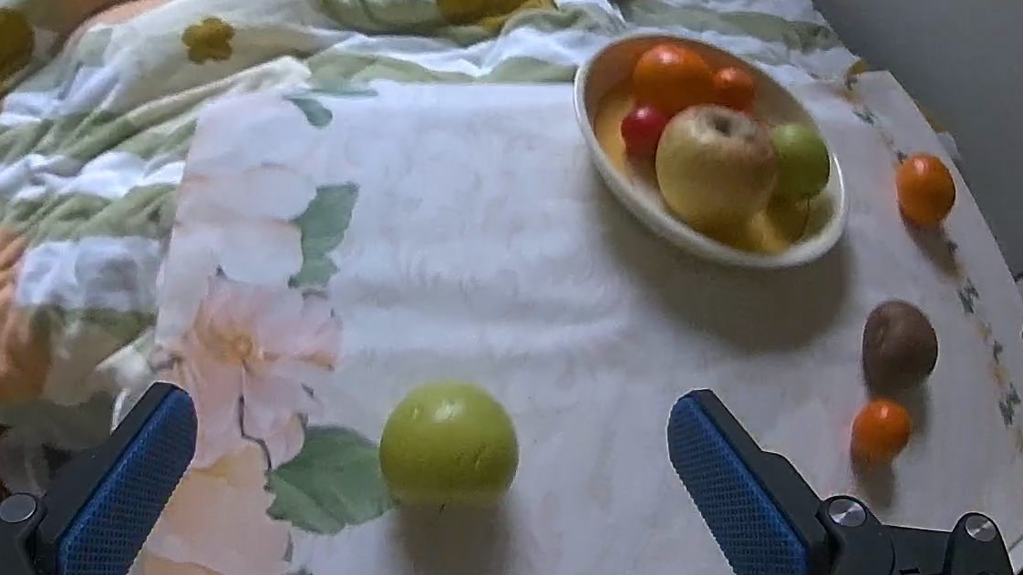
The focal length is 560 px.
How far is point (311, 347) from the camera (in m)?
0.258
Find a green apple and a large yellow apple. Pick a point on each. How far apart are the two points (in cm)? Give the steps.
Green apple: at (449, 445), depth ≈ 19.1 cm
Large yellow apple: at (715, 169), depth ≈ 26.3 cm
Difference in the image plane ≈ 17.5 cm
Depth difference = 26.3 - 19.1 = 7.2 cm
Straight-line distance = √(difference in the image plane² + depth difference²) = √(17.5² + 7.2²) = 18.9 cm
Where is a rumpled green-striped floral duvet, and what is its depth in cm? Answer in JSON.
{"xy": [166, 37], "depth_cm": 60.8}
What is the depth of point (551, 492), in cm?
22.5
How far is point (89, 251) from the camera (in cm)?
47.2
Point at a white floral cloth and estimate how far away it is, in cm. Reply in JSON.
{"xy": [531, 329], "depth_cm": 27.2}
